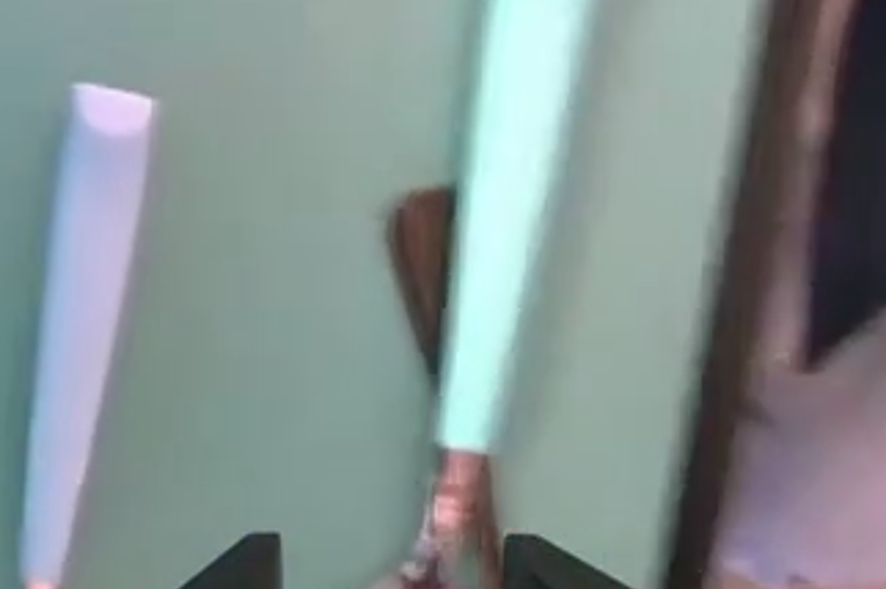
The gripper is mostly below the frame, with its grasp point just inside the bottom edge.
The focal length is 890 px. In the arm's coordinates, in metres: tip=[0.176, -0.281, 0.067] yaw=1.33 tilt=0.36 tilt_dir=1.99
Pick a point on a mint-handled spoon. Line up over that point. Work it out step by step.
Mint-handled spoon: at (510, 161)
Spot straight below the gripper: (261, 467)
Error right in the picture ≈ 0.047 m
Error up in the picture ≈ 0.060 m
Picture right, in the arm's axes = (cos(yaw), sin(yaw)) = (cos(1.33), sin(1.33)) = (0.238, 0.971)
Picture up, in the arm's axes = (-sin(yaw), cos(yaw)) = (-0.971, 0.238)
Move = error right × picture right + error up × picture up = 0.047 × (0.238, 0.971) + 0.060 × (-0.971, 0.238) = (-0.047, 0.060) m
Target = tip + move = (0.176, -0.281) + (-0.047, 0.060) = (0.129, -0.221) m
Distance to move = √((-0.047)² + 0.060²) = 0.076 m
Lined up before the move (within 0.02 m)? 0.076 ≥ 0.02, so no
